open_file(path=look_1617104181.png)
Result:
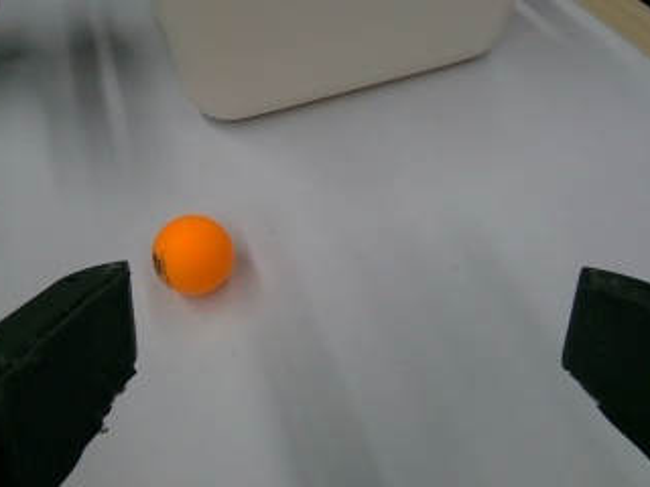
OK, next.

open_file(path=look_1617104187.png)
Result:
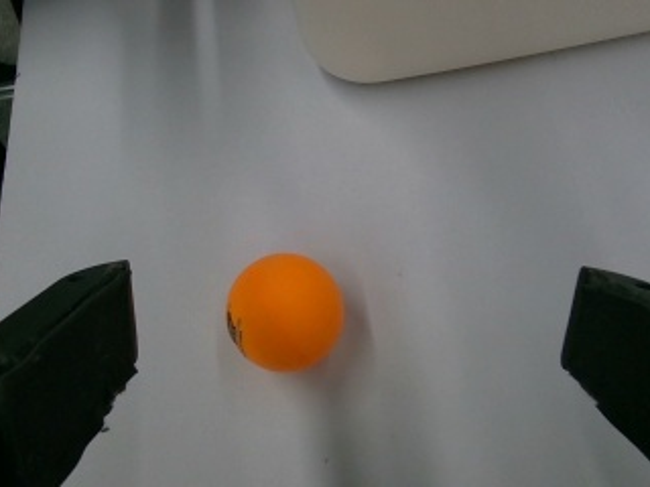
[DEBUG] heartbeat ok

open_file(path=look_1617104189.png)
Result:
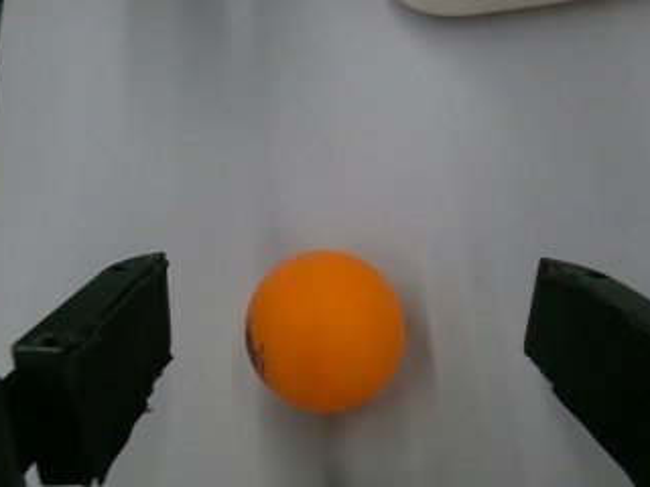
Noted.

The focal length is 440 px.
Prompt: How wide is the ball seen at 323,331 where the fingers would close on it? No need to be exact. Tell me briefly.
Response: About 0.04 m.

